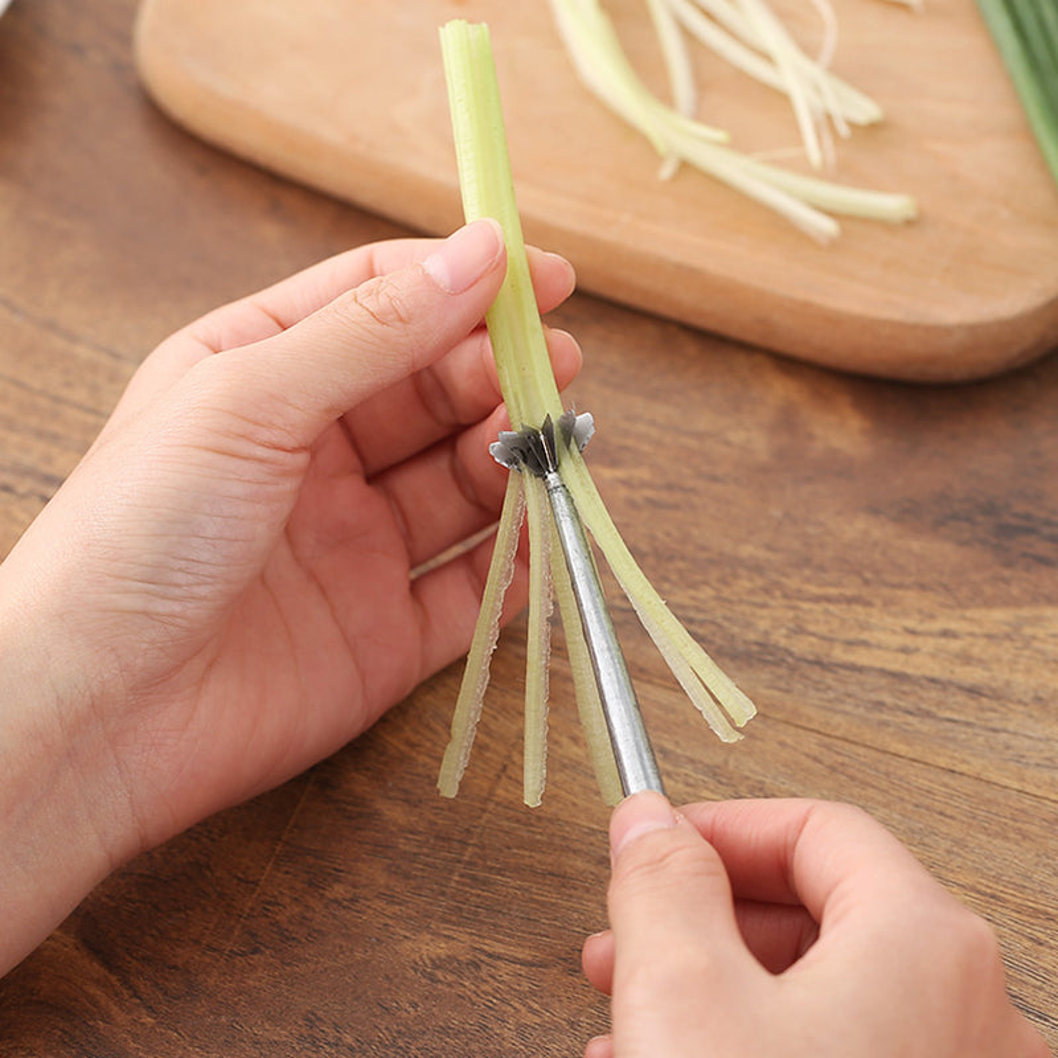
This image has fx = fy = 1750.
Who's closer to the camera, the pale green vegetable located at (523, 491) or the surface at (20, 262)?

pale green vegetable located at (523, 491)

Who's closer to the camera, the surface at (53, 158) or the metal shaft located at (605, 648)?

metal shaft located at (605, 648)

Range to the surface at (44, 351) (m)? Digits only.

0.459

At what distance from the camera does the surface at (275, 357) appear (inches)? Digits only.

13.8

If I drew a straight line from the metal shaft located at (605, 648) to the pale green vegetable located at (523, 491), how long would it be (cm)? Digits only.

4.8

